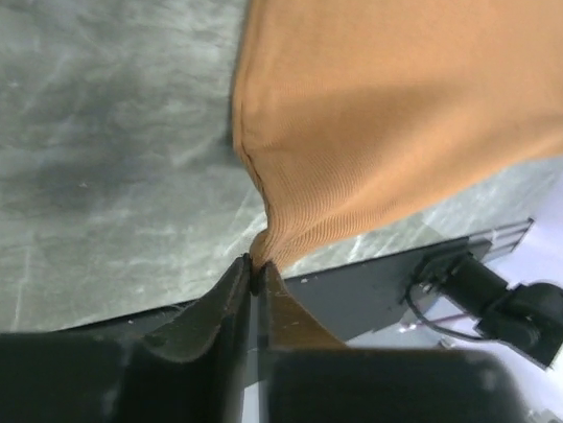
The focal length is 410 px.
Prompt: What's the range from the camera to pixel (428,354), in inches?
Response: 1.3 inches

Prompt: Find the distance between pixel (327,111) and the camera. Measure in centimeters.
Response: 21.1 centimeters

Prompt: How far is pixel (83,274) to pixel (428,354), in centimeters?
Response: 18.0 centimeters

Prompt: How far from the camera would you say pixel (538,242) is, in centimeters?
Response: 71.6 centimeters

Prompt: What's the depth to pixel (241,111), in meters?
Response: 0.183 meters

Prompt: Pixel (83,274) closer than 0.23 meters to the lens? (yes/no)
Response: Yes

